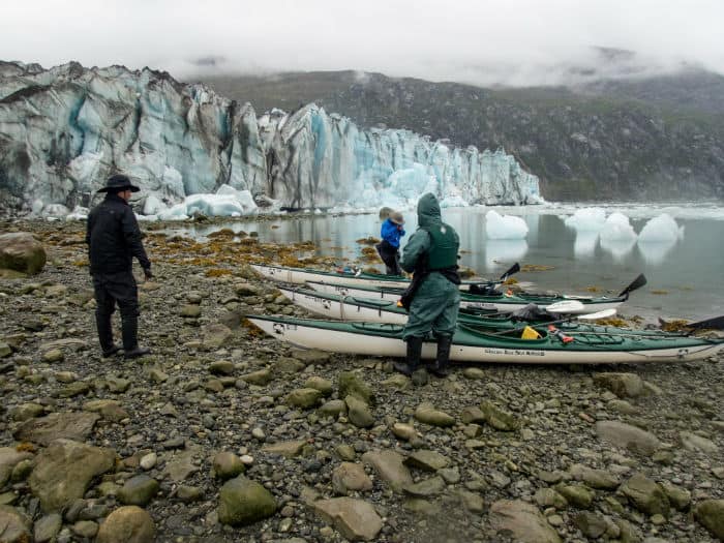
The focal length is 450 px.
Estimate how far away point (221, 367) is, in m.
4.727
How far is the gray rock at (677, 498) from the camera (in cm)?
316.0
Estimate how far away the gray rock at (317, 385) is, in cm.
439.8
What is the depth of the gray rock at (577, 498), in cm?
310.9
